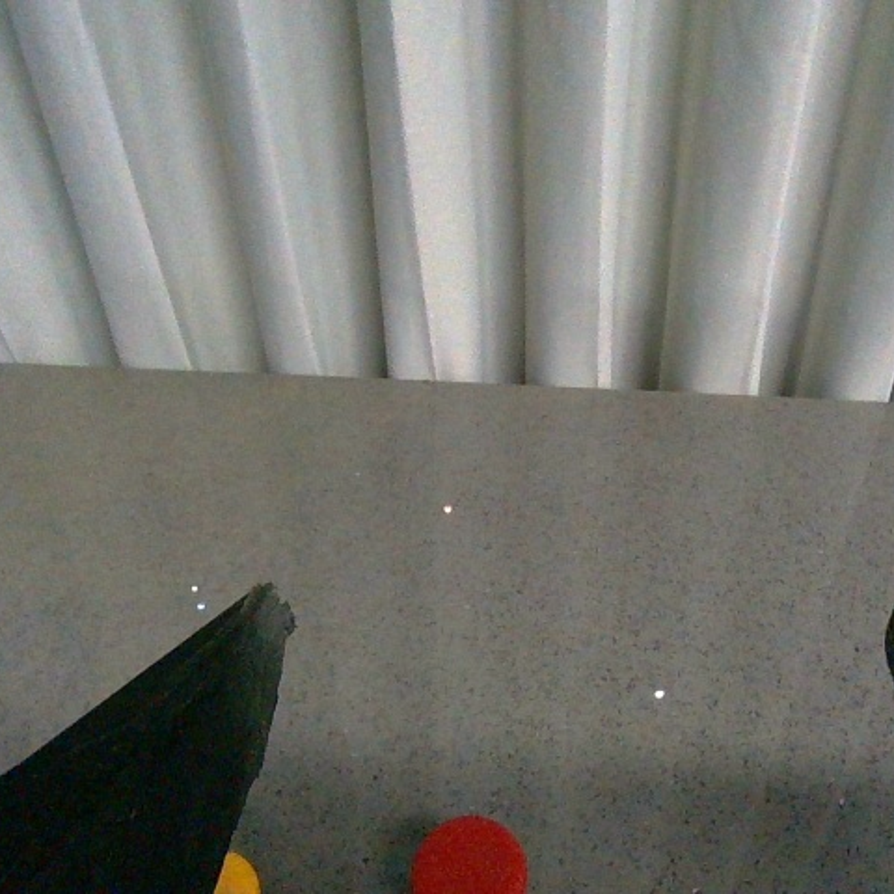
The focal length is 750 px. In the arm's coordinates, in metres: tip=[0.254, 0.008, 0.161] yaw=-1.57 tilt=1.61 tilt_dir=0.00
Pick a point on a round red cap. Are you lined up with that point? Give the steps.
Round red cap: at (472, 857)
Where the gripper would land if lowered straight down: below the picture
Offset right in the picture ~ -0.017 m
Offset up in the picture ~ 0.071 m
Picture right, in the arm's axes = (cos(yaw), sin(yaw)) = (cos(-1.57), sin(-1.57)) = (0.001, -1.000)
Picture up, in the arm's axes = (-sin(yaw), cos(yaw)) = (1.000, 0.001)
Move = offset right * picture right + offset up * picture up = -0.017 * (0.001, -1.000) + 0.071 * (1.000, 0.001) = (0.071, 0.017) m
New position = tip + move = (0.254, 0.008) + (0.071, 0.017) = (0.325, 0.025) m
Length of the move = sqrt(0.071**2 + 0.017**2) = 0.073 m
Lined up (within 0.02 m)? 0.073 >= 0.02, so no
